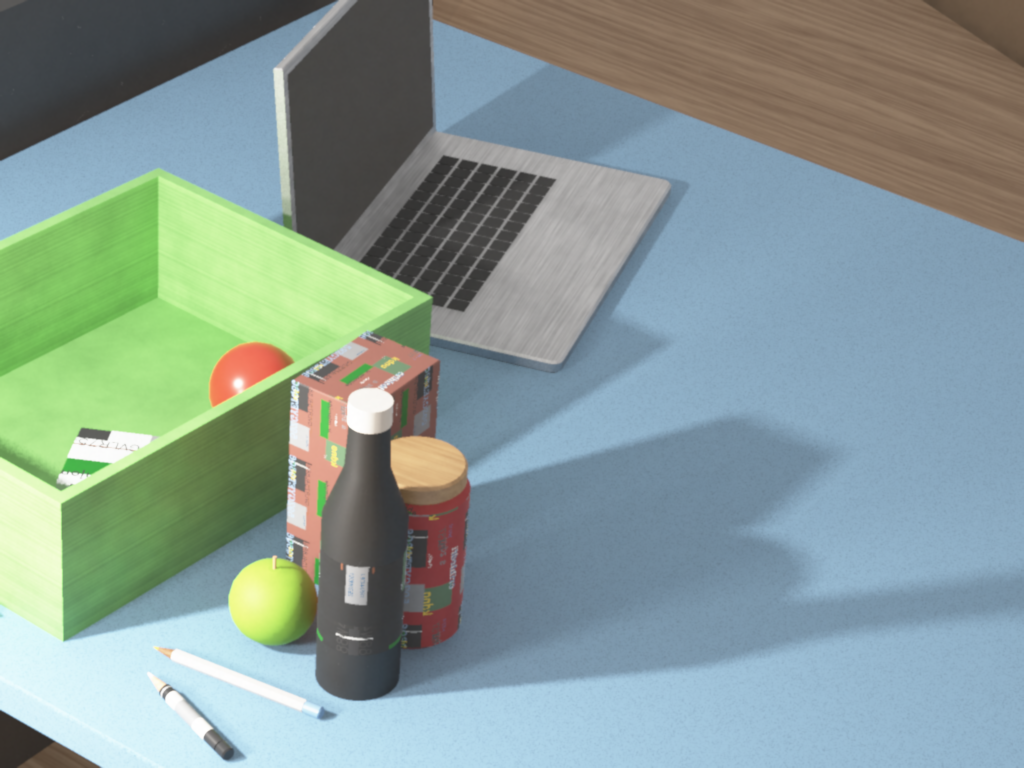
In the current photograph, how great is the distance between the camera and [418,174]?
2.689 meters

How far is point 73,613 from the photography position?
6.802 feet

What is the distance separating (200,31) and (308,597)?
3.241 feet

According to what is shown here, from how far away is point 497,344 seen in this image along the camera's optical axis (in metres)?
2.442

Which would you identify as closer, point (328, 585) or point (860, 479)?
point (328, 585)

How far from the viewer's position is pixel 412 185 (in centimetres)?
267.0

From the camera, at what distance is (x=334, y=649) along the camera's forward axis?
2.024 metres

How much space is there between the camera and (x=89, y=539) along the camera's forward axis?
2055mm

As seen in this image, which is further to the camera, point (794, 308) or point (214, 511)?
point (794, 308)

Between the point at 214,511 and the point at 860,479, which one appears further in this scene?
the point at 860,479

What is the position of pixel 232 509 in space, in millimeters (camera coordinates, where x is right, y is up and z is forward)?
(-209, -94, 2181)

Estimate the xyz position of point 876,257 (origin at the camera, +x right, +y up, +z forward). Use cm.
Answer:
(33.0, 11.5, 263.9)

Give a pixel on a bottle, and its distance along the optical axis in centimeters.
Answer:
(362,561), 197.9 centimeters

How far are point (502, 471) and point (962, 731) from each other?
0.443m

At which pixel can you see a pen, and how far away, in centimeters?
[193,719], 199.8 centimeters

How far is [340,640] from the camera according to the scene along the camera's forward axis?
79.44 inches

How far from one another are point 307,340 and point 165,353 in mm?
122

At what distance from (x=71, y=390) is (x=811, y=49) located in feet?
8.608

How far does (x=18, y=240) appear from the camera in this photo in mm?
2319
